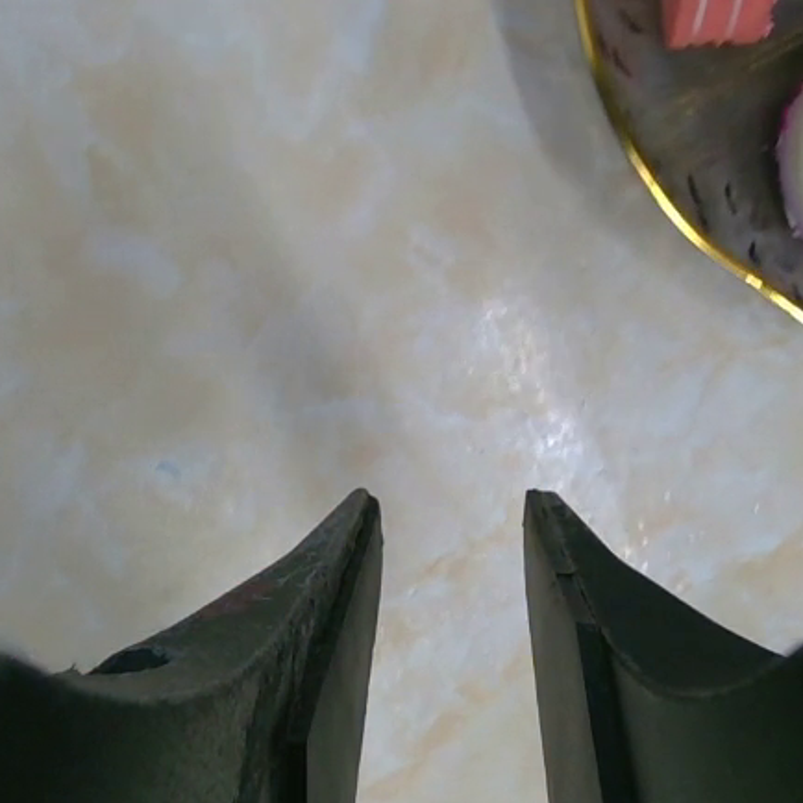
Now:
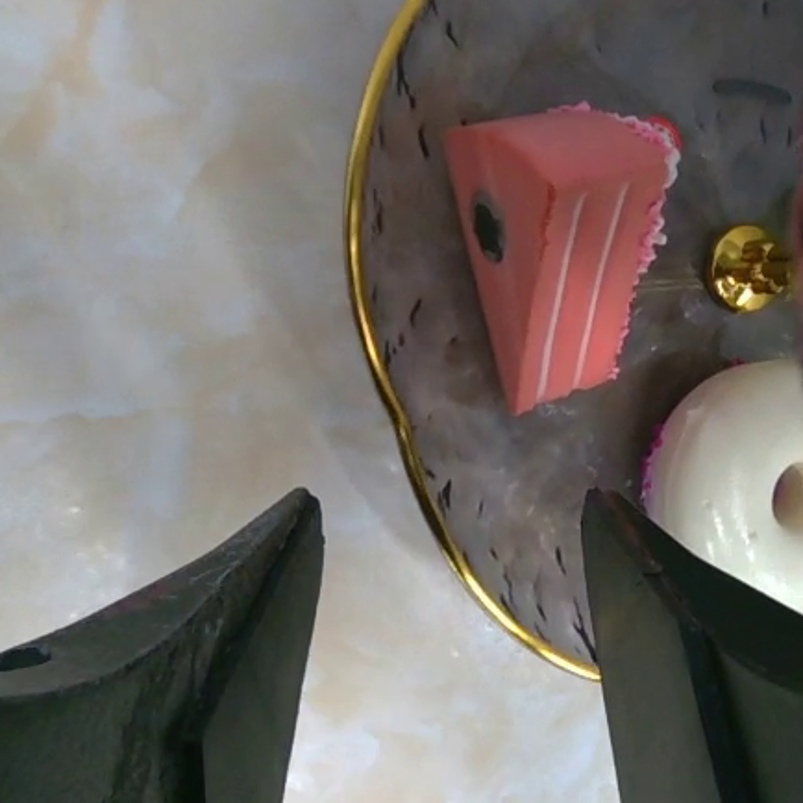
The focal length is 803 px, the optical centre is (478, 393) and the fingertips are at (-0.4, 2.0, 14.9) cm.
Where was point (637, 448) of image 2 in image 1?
[773, 121]
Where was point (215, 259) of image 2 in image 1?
out of view
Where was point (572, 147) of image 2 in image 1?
out of view
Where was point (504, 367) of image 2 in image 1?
[666, 4]
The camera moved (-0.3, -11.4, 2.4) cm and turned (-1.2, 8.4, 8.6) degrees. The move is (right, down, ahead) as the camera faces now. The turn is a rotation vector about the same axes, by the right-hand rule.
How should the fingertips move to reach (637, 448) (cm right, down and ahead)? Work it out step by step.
Match in image 1: (773, 121)
Lens distortion: small
Corrected for the turn = (773, 121) rotated by (1.2, -8.4, -8.6) degrees = (604, 82)
Parallax in y = 82 - 448 = -366 px
Pixels from centre = 82 - 393 = -311 px
Depth = (focal length * move down - pixels from centre * move ahead) / parallax = (803 * (-11.4) - (-311) * 2.4) / (-366) = (-9154.2 - (-746.4)) / (-366) = -8407.8 / (-366) = 23.0 cm
Right of the camera = (x - centre x) * depth / focal length = (637 - 478) * 23.0 / 803 = 4.6 cm
Down from the camera = (y - centre y) * depth / focal length = (448 - 393) * 23.0 / 803 = 1.6 cm
Offset = (right, down, depth) - fingertips = (4.6, 1.6, 23.0) - (-0.4, 2.0, 14.9) = (5.0, -0.4, 8.1) cm
If I closed now, would that point be between the fingertips? no
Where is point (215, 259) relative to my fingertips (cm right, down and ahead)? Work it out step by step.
Match in image 1: out of view, so can't triangulate
Estimated depth ~ 18.6 cm
Right of the camera = (x - centre x) * depth / focal length = (215 - 478) * 18.6 / 803 = -6.1 cm
Down from the camera = (y - centre y) * depth / focal length = (259 - 393) * 18.6 / 803 = -3.1 cm
Offset = (right, down, depth) - fingertips = (-6.1, -3.1, 18.6) - (-0.4, 2.0, 14.9) = (-5.7, -5.1, 3.7) cm
If I closed now, would that point be between the fingertips? no
